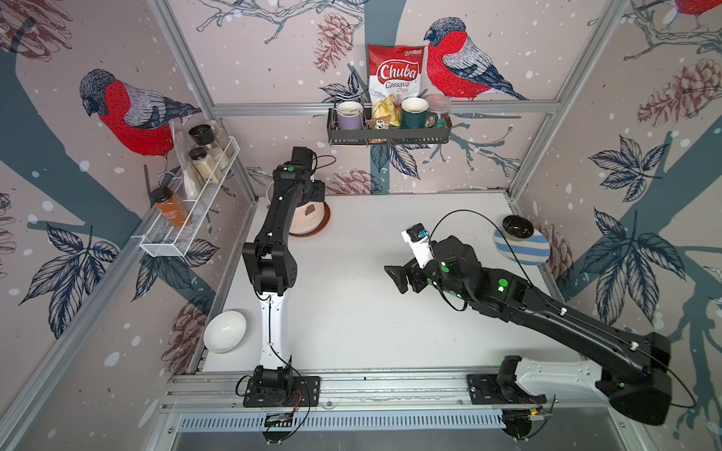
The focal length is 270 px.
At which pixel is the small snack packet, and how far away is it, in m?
(378, 123), 0.860 m
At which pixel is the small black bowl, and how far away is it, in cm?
(516, 227), 107.8 cm
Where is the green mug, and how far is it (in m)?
(414, 111), 0.807 m
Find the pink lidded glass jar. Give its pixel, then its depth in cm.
(439, 104), 86.2 cm
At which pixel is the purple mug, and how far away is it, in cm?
(349, 114), 81.0 cm
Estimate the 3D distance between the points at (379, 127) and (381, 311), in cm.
59.4
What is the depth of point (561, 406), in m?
0.718
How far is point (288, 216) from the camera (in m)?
0.648
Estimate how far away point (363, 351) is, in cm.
81.9
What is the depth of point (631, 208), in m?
0.717
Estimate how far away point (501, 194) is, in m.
1.249
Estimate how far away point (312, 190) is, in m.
0.848
